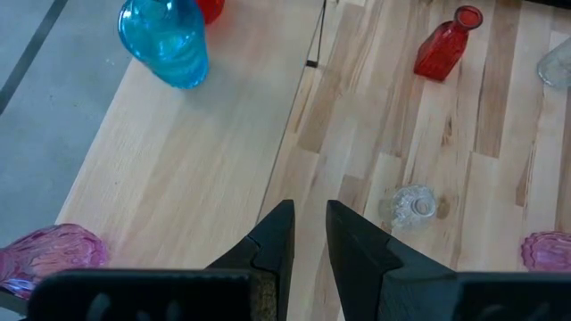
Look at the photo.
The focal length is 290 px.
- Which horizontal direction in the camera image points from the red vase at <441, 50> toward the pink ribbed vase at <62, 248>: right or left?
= left
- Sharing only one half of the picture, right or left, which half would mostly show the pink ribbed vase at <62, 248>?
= left
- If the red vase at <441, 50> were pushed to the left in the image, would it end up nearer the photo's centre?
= yes
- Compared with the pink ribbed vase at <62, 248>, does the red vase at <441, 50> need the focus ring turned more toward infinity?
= yes
